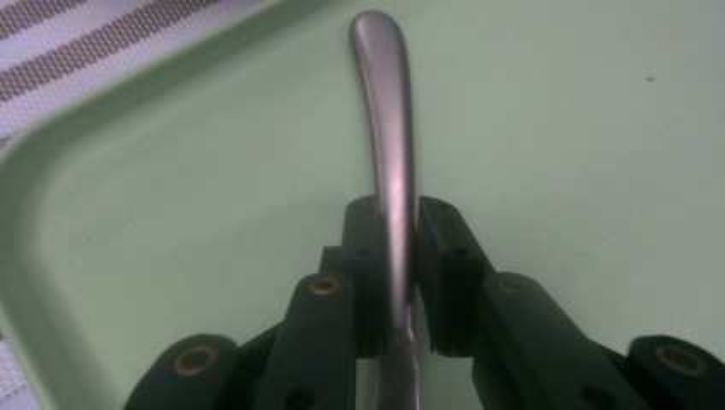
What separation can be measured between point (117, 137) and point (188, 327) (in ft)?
0.208

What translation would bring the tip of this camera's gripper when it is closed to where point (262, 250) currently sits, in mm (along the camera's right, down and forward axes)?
(-40, 6, 1)

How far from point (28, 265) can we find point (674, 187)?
211 mm

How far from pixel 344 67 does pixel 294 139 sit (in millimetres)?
31

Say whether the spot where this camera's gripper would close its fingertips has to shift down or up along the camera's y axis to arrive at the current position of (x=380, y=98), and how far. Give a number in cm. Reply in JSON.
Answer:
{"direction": "up", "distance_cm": 4.0}

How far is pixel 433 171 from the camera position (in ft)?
0.409

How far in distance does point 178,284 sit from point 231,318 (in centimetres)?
1.9

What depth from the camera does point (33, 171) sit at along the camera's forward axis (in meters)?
0.108

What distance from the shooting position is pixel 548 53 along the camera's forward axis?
0.139 m

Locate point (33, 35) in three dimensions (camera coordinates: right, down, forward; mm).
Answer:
(-111, -57, 124)

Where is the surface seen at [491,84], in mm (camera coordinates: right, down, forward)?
(46, -44, 134)

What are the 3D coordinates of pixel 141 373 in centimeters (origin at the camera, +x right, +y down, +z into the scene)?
(-6.3, 4.8, 10.4)

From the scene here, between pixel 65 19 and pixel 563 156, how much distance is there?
0.586ft

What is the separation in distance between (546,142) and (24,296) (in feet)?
0.546

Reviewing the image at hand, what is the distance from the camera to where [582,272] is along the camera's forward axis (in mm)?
123

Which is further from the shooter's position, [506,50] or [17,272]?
[506,50]

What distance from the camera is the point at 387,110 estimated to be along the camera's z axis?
0.111m

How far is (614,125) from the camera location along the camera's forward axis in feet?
0.444

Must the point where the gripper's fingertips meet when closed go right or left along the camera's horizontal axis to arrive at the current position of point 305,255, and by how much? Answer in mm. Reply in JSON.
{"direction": "left", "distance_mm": 27}

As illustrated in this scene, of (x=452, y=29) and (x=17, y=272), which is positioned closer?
(x=17, y=272)

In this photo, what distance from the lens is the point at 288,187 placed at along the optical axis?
0.119 meters

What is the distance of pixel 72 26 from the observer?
12.6 cm

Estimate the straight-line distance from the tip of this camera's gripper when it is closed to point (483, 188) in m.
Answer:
0.036

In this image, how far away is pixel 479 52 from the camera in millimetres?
136
